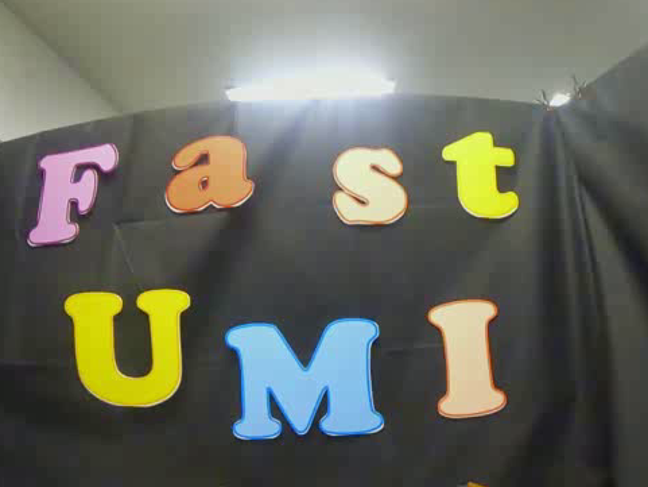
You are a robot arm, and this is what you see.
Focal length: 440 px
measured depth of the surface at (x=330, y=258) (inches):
39.5
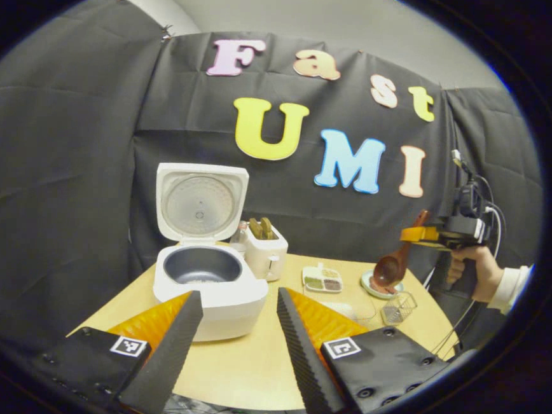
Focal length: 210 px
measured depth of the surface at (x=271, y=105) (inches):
17.9
